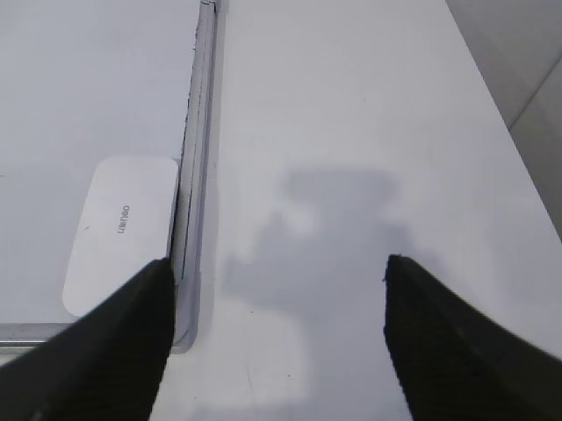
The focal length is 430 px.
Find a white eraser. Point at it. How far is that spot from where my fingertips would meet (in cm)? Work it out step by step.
Where the fingertips would meet: at (278, 284), depth: about 12.1 cm
White eraser: at (126, 224), depth: about 29.8 cm
Forward = object depth - fingertip depth = 29.8 - 12.1 = 17.7 cm
Right of the fingertips: about -10.7 cm
Down from the fingertips: about -0.5 cm
Straight-line distance = sqrt(forward^2 + right^2 + down^2) = sqrt(17.7^2 + (-10.7)^2 + (-0.5)^2) = 20.7 cm
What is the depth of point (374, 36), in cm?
52.5
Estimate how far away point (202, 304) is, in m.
0.315
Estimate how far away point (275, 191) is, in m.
0.378
